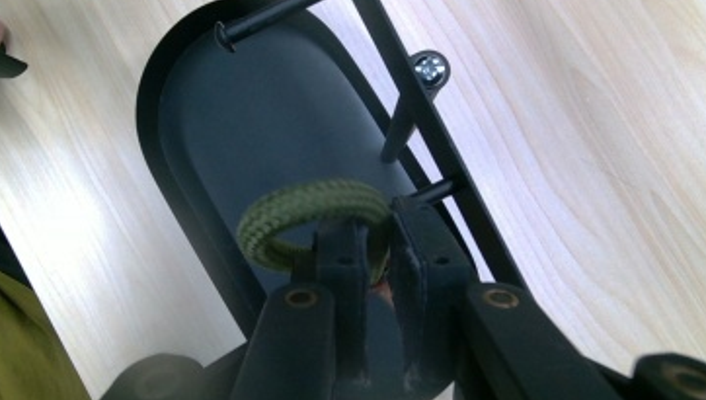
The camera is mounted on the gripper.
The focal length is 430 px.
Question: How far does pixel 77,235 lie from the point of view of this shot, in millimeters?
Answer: Around 305 millimeters.

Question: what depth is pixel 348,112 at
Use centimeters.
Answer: I'd estimate 30.2 centimeters.

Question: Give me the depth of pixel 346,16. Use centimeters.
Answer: Estimated at 30.7 centimeters.

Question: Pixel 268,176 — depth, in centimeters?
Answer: It's about 30.3 centimeters away.

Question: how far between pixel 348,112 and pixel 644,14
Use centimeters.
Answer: It's about 21.8 centimeters.

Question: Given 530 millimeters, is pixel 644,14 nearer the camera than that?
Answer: Yes

